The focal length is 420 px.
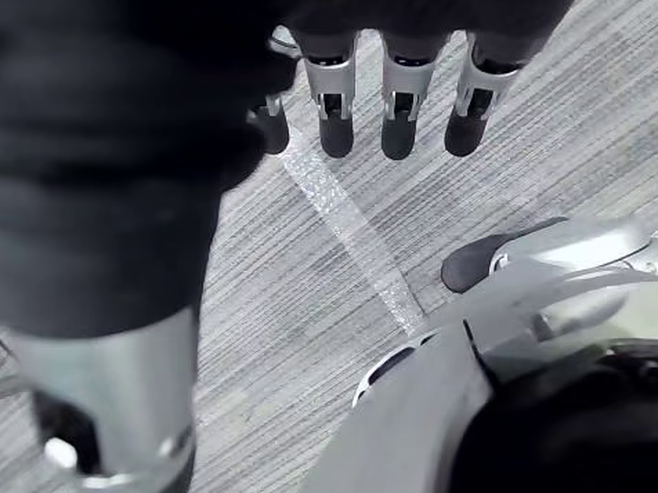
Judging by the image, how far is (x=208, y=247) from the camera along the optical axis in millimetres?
69

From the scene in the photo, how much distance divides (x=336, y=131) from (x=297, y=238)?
47.9 cm

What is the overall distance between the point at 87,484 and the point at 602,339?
0.131m

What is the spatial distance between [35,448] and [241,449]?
44.5 cm

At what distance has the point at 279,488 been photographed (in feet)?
2.357

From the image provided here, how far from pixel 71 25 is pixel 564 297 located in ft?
0.532

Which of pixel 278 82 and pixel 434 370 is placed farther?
pixel 434 370

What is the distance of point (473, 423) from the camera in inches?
4.26

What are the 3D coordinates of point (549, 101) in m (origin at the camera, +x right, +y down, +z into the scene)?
(0.286, -0.188, 0.527)

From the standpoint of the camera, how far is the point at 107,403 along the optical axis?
0.066 metres

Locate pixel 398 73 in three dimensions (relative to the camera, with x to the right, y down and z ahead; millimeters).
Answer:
(24, -60, 142)

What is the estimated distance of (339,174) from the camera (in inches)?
24.56

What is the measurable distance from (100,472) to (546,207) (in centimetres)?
58.1

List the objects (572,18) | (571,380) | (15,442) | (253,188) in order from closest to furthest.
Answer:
1. (571,380)
2. (572,18)
3. (253,188)
4. (15,442)

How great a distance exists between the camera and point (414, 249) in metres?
0.604

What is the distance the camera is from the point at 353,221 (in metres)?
0.627

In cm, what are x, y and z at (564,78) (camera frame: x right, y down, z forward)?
(30.2, -21.6, 51.9)

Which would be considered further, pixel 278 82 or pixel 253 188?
pixel 253 188

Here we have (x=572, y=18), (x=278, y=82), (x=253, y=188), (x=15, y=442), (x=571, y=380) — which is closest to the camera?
(x=278, y=82)

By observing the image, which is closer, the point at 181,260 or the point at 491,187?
the point at 181,260

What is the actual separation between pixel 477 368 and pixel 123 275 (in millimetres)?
106

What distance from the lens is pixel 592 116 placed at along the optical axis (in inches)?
20.27

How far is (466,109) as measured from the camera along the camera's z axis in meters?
0.153
